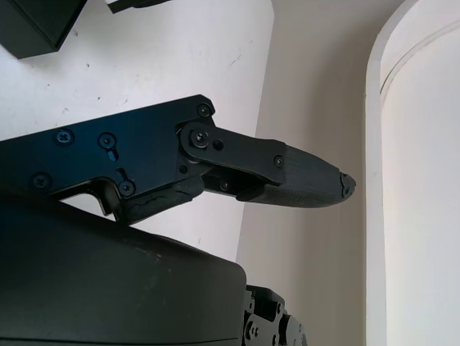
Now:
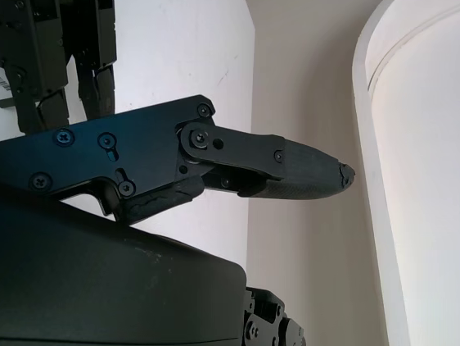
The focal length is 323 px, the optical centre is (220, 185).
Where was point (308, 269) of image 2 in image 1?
[298, 261]
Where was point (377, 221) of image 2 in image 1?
[372, 222]
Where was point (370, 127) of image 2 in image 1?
[377, 128]
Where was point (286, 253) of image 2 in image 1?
[280, 244]
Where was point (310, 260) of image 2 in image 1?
[302, 253]
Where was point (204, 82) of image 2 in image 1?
[214, 64]
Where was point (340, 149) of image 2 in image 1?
[345, 147]
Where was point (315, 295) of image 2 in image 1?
[302, 287]
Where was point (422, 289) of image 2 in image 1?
[408, 293]
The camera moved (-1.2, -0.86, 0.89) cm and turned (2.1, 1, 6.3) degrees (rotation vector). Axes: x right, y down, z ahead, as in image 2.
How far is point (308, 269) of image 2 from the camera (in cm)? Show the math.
Same point in image 1: (298, 261)
Lens distortion: small
Corrected for the turn = (298, 261) rotated by (-2.1, -1, -6.3) degrees = (301, 264)
Disparity in x = 301 - 308 = -7 px, too small to triangulate
Depth by eye ≈ 74.7 cm
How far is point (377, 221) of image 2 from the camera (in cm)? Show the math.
Same point in image 1: (372, 222)
Lens distortion: small
Corrected for the turn = (372, 222) rotated by (-2.1, -1, -6.3) degrees = (370, 217)
Disparity in x = 370 - 377 = -7 px, too small to triangulate
Depth by eye ≈ 61.9 cm
